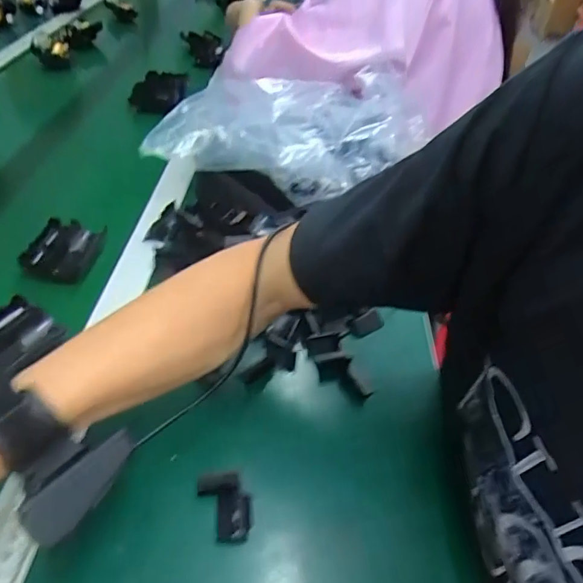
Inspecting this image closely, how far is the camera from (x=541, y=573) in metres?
0.229

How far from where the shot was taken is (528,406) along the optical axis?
9.00 inches

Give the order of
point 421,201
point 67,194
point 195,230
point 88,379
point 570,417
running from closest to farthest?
point 570,417 < point 421,201 < point 88,379 < point 195,230 < point 67,194

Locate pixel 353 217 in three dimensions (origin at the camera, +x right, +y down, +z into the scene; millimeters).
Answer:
(38, -45, 287)

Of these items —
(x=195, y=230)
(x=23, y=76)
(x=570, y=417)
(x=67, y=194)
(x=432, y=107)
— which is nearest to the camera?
(x=570, y=417)

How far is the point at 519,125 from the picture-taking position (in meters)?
0.218

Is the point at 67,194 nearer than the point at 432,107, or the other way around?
the point at 432,107

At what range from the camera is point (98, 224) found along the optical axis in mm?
1378

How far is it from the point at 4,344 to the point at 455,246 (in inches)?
15.10

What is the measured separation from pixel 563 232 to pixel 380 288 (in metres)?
0.105

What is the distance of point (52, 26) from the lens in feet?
3.350

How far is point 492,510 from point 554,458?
67 mm

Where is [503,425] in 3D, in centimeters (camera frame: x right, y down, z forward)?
(11.1, 7.0, 24.8)

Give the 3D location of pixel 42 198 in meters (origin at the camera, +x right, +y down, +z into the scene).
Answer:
(-0.687, -0.257, 1.301)

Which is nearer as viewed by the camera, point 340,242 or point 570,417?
point 570,417

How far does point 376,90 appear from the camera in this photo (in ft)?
1.879

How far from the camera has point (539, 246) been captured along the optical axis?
0.221 meters

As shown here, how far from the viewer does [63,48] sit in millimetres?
935

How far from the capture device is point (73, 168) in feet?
3.877

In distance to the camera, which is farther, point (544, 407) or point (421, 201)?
point (421, 201)

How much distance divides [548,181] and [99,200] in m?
1.276

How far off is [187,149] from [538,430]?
0.481m

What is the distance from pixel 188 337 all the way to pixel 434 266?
16.1cm
